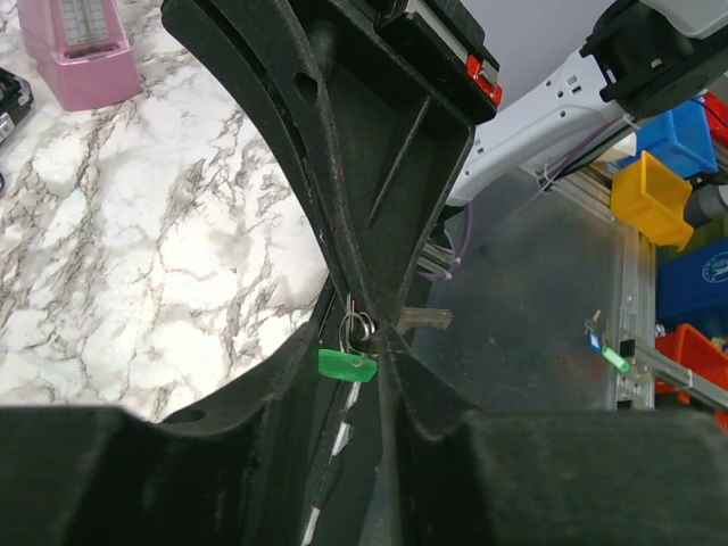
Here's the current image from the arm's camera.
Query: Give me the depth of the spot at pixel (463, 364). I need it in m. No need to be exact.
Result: 0.63m.
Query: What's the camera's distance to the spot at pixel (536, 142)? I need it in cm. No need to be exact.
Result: 44cm.
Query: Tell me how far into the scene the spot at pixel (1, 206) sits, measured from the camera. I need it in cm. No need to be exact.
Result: 46cm.
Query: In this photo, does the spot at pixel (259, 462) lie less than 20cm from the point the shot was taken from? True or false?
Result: True.
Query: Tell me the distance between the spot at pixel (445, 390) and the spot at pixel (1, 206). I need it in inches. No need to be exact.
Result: 22in.
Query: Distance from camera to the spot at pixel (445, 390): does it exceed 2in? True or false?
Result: True.
